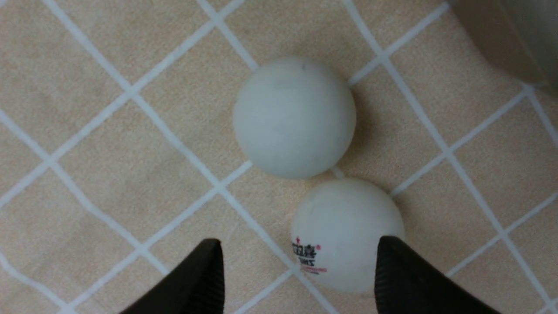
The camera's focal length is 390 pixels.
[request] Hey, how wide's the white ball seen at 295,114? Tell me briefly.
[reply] The white ball seen at 295,114 has a width of 3.7 centimeters.
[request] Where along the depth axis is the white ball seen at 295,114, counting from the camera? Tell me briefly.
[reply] In this image, the depth of the white ball seen at 295,114 is roughly 11.4 centimeters.
